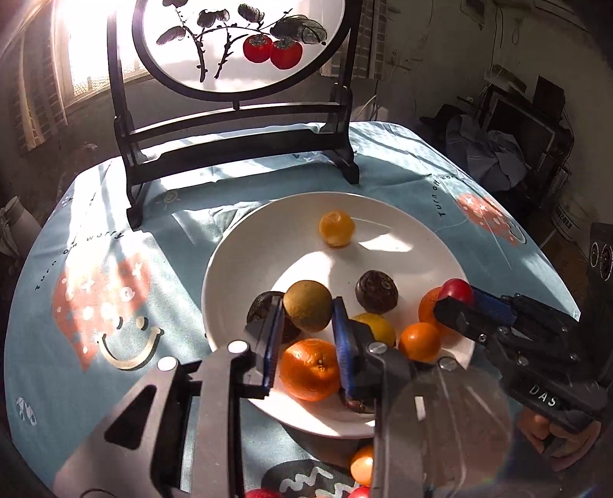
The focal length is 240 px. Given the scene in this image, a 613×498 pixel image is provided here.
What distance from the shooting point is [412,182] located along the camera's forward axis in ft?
1.21

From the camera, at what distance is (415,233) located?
26.4 centimetres

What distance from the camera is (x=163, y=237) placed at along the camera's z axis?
0.24 metres

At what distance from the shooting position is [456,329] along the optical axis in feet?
0.38

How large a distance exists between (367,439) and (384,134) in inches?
23.10

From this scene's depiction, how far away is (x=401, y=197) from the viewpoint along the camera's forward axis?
34.0 cm

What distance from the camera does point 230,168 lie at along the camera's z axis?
0.37 m

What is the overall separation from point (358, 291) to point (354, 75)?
0.83 metres

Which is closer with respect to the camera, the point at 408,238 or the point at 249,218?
the point at 249,218

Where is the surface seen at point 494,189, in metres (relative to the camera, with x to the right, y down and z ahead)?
(0.773, -0.222, 0.720)

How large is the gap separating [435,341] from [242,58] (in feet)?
1.25

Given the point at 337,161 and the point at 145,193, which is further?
the point at 337,161

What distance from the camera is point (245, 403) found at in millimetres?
147

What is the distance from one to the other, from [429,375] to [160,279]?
0.805 feet

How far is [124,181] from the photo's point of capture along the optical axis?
0.33 m

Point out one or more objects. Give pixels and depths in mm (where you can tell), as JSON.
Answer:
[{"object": "dark wrinkled fruit", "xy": [264, 306]}, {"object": "round painted screen", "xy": [237, 42]}, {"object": "brown-green fruit", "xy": [308, 306], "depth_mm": 112}, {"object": "large orange", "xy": [310, 369], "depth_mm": 132}, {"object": "white plate", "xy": [244, 253], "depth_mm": 225}, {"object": "yellow fruit", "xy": [377, 327]}]

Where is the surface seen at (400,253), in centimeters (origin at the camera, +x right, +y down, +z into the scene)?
(11.0, 1.2, 26.3)

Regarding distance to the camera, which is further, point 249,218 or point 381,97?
point 381,97
